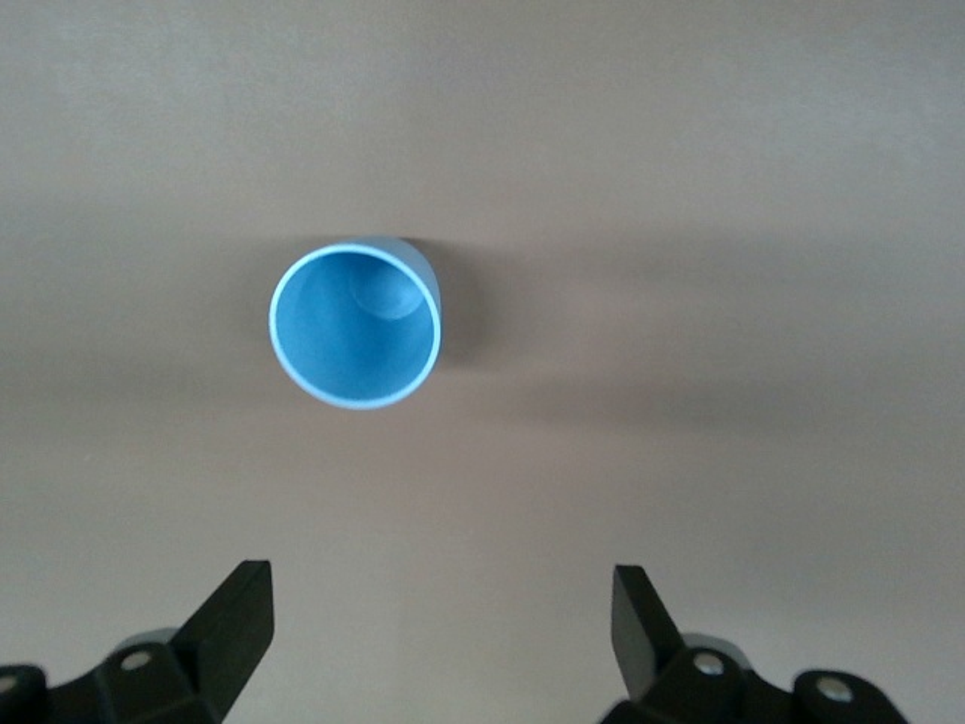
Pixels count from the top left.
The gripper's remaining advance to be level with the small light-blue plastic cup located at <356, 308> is 20.9 cm.
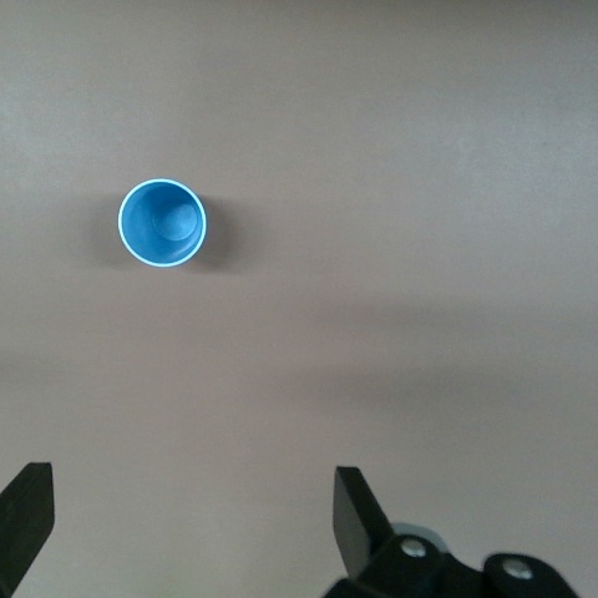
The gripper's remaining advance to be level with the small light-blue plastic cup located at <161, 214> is 38.4 cm.
